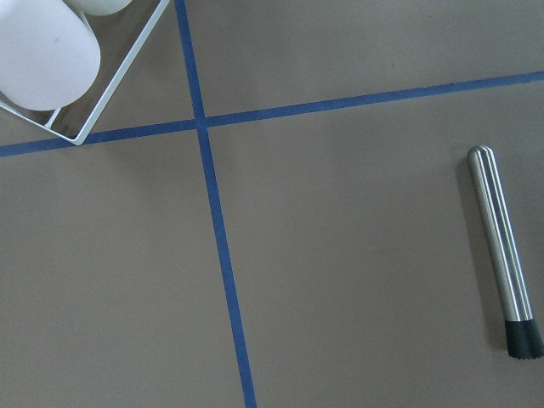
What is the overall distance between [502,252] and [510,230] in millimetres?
23

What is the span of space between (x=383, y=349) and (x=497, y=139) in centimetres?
24.9

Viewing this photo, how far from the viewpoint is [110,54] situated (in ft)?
1.227

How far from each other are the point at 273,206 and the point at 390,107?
0.160 metres

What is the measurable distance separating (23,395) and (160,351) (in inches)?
4.64

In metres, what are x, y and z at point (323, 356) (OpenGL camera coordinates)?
(0.048, -0.141, -0.370)

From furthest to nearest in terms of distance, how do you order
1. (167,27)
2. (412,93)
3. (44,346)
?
(412,93) > (167,27) > (44,346)

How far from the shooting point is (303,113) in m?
0.394

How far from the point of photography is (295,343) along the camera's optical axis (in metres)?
0.368

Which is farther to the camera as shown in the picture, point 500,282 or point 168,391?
point 500,282

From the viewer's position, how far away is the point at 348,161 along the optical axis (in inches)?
15.51

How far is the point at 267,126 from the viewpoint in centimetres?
38.7

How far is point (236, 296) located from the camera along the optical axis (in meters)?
0.366

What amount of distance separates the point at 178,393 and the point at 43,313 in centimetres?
13.6

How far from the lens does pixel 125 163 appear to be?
0.366m

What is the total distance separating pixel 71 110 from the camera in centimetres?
36.3

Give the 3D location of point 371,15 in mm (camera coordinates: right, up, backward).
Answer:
(104, 200, -415)

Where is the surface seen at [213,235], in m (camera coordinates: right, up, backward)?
(-0.055, -0.027, -0.369)

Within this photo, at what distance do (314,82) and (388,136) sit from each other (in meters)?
0.093

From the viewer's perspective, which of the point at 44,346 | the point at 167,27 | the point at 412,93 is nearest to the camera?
the point at 44,346

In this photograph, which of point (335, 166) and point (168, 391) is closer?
point (168, 391)

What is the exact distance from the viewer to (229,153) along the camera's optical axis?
380 mm

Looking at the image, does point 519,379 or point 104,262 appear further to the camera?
point 519,379
